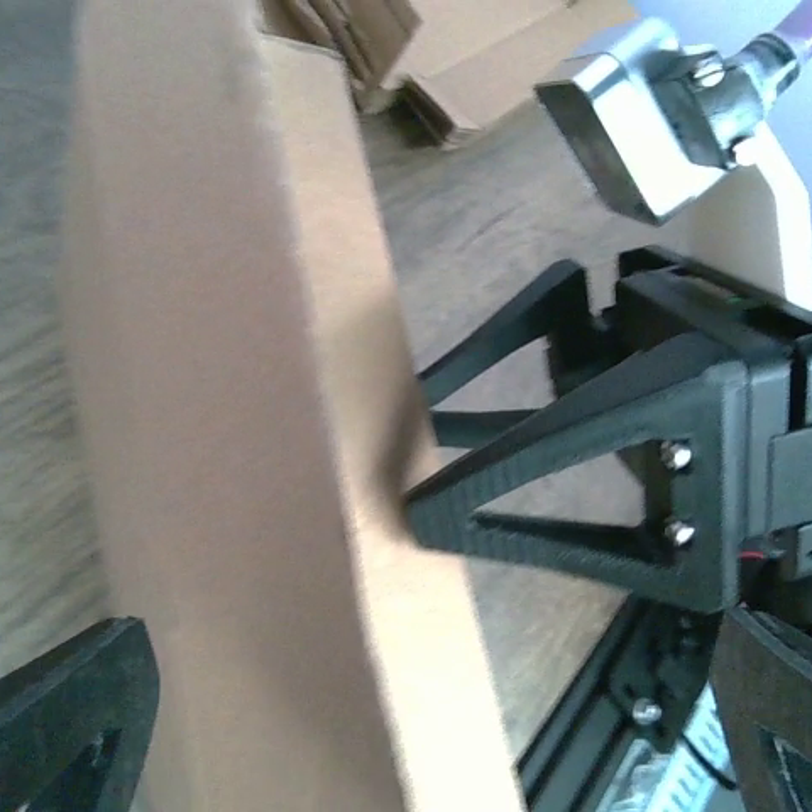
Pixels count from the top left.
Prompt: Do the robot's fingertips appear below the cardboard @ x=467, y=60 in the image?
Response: yes

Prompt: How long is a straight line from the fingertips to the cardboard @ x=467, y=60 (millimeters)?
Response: around 446 mm

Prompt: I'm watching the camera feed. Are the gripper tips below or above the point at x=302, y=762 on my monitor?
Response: above

